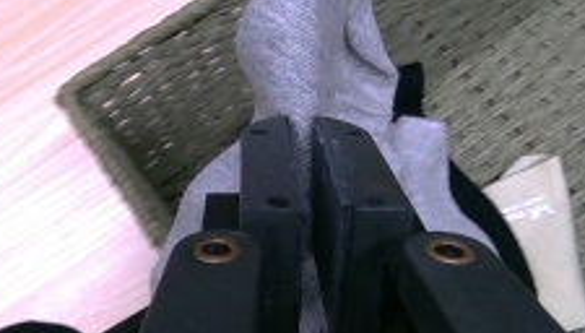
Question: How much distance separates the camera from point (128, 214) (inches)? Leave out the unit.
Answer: 12.2

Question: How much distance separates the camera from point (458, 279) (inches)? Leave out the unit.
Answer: 2.8

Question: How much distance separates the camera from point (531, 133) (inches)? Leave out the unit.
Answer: 12.4

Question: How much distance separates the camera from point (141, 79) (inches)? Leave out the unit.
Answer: 8.9

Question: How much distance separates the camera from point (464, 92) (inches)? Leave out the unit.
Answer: 12.8

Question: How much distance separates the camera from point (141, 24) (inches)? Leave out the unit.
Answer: 13.8

